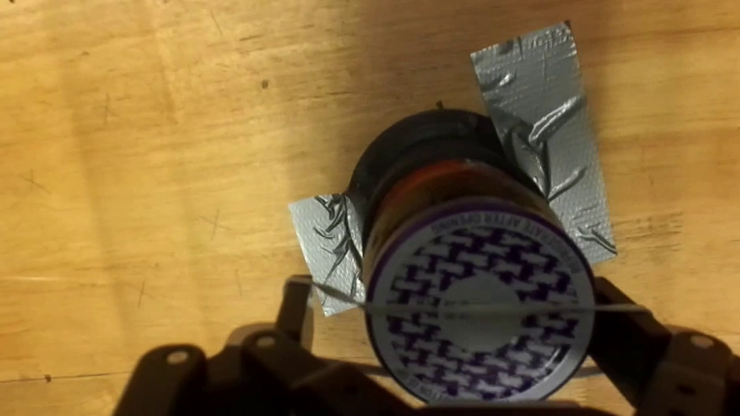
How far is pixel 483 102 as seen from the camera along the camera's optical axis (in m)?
0.26

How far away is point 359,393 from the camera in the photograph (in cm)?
8.9

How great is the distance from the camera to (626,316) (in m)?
0.13

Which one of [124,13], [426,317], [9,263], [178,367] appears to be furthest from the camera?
[9,263]

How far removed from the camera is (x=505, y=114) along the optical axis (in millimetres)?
259

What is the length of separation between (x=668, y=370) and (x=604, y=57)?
195mm

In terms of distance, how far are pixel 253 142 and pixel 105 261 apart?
120 millimetres

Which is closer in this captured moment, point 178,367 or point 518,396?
point 178,367

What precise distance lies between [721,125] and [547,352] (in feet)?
0.61

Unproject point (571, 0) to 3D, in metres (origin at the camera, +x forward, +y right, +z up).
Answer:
(0.247, 0.097, 0.101)

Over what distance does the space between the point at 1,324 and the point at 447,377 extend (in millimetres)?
307

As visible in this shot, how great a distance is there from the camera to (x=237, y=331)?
0.30 m

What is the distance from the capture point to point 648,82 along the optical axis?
254 mm

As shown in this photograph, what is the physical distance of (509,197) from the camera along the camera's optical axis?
15.0 cm

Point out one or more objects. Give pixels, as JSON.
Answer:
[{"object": "thin pale elastic band", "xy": [616, 308]}]

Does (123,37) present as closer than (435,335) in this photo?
No

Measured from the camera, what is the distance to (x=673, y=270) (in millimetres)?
274

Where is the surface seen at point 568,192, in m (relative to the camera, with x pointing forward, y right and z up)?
(0.268, 0.105, 0.008)
